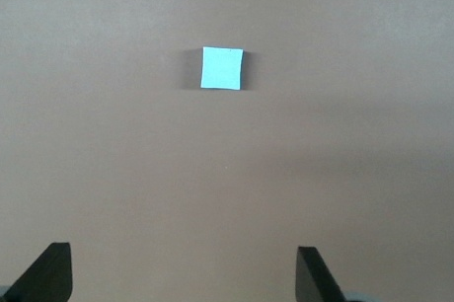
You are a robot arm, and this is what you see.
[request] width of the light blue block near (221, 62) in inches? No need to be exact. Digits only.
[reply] 2
